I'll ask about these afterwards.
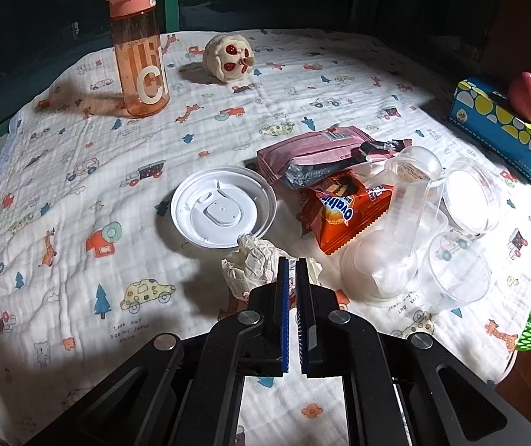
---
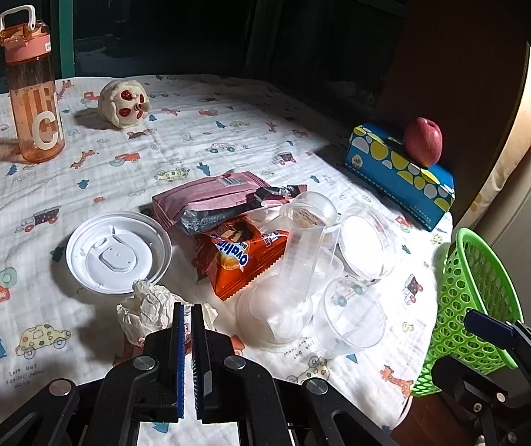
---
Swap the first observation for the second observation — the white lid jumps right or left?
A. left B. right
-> A. left
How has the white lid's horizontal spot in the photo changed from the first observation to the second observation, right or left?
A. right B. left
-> B. left
